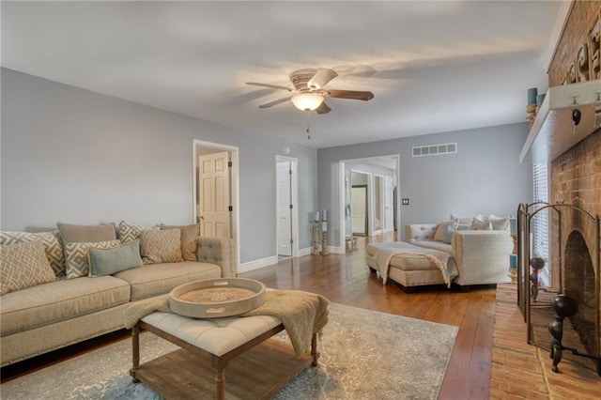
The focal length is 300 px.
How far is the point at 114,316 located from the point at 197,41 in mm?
2334

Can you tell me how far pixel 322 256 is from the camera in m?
6.35

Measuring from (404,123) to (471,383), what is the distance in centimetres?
382

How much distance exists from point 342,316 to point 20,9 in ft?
11.2

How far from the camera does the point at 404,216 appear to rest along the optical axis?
5902 millimetres

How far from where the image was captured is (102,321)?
8.11 feet

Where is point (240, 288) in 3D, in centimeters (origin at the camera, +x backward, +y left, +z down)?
(-213, 42, 62)

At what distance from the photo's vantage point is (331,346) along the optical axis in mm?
2412

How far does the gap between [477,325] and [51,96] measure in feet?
15.2

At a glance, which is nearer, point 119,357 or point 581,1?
point 581,1

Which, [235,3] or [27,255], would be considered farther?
[27,255]

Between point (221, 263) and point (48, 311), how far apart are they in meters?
1.60

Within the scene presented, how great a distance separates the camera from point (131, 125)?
366 cm

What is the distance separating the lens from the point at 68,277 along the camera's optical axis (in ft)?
8.59

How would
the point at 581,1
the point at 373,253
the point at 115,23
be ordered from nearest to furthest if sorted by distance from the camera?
the point at 581,1
the point at 115,23
the point at 373,253

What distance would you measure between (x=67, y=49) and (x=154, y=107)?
143 cm

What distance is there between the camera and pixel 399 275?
3.92 m

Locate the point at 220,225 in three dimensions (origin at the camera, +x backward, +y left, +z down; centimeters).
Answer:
(-508, 134, 43)

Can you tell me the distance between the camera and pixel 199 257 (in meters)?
3.59

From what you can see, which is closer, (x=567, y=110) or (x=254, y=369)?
(x=567, y=110)

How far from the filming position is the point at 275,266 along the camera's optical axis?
17.9ft

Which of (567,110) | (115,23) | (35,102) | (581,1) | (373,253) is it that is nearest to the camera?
(567,110)

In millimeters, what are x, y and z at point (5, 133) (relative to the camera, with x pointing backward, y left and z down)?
(-2711, 2634, -590)
